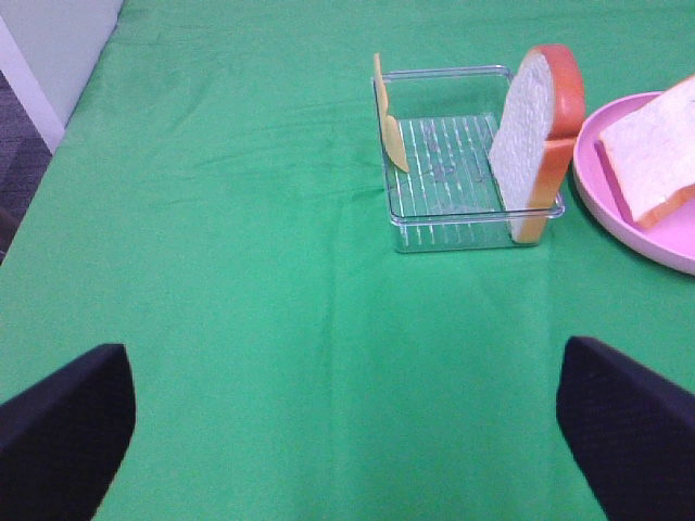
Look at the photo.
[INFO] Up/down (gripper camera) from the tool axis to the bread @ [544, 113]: up
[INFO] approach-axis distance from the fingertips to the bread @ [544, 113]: 26.9 centimeters
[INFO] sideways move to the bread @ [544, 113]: right by 13.9 centimeters
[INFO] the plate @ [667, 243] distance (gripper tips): 40.6 centimeters
